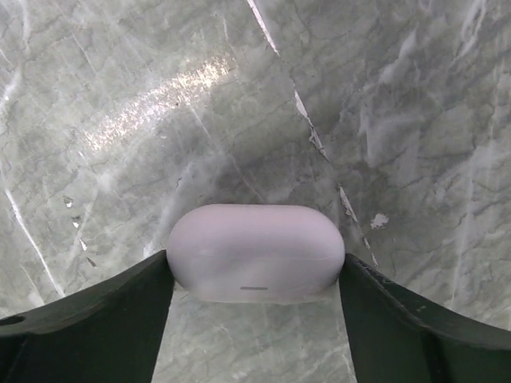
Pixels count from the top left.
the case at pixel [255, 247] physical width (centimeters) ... 3.6
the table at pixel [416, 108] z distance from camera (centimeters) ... 12.8
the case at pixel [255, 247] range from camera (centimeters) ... 12.1
